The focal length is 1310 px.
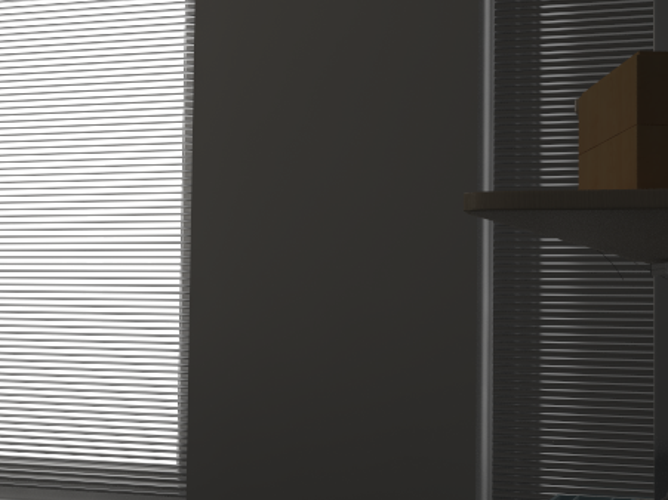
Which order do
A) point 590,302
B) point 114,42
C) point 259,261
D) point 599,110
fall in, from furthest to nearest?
point 114,42, point 259,261, point 590,302, point 599,110

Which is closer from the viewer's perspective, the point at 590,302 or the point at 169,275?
the point at 590,302

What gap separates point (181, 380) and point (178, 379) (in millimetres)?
12

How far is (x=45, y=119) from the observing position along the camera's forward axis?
12.6 ft

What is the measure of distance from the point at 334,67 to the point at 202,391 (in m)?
0.94

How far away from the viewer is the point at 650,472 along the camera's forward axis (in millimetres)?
3216

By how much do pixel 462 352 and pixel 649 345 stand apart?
462 mm

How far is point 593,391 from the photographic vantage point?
3277mm

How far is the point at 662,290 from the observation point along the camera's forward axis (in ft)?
7.62

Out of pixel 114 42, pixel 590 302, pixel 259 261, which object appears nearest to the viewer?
pixel 590 302

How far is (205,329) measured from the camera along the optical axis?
11.7ft

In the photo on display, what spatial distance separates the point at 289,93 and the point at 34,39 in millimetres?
853

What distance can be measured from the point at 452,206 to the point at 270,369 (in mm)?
654

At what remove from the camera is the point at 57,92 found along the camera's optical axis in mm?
3818

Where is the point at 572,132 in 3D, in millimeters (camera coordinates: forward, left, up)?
(3317, -605, 299)

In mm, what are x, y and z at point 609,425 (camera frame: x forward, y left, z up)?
(3257, -685, -436)

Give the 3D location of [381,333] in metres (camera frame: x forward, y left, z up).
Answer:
(3.39, -0.12, -0.22)

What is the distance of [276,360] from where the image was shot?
3.49m

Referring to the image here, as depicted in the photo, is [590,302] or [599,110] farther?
[590,302]

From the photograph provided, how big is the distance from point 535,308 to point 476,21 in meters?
0.75

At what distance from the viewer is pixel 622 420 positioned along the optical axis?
3245mm

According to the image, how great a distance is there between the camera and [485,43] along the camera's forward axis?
341cm

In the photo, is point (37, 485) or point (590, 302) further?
point (37, 485)
